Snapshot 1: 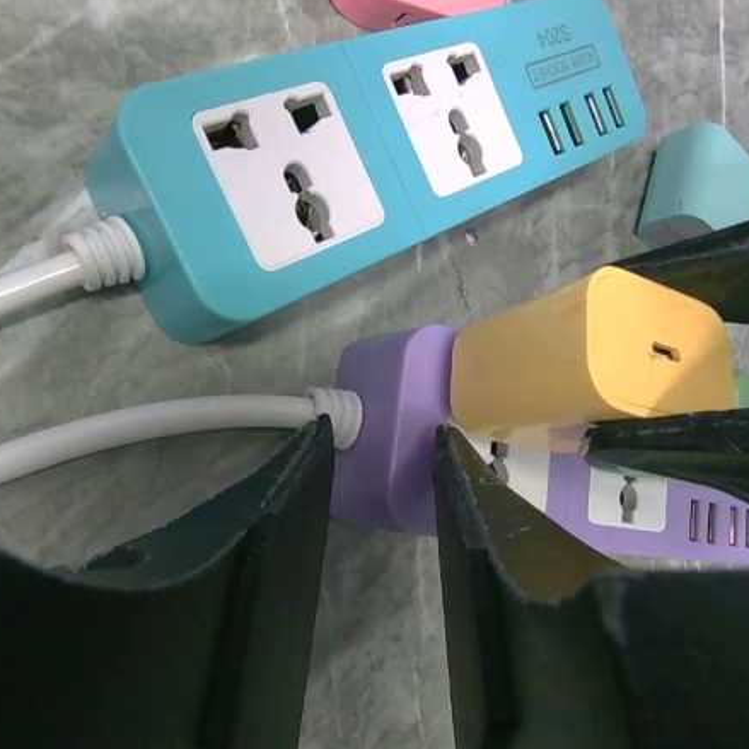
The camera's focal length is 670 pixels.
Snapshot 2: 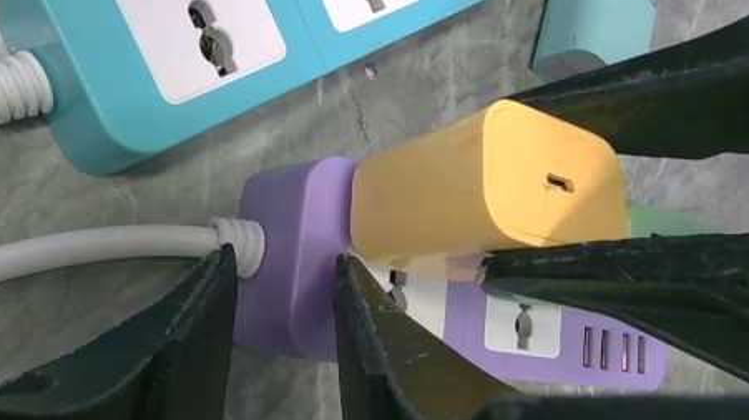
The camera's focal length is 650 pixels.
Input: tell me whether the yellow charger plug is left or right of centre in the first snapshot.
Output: right
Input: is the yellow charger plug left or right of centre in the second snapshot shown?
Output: right
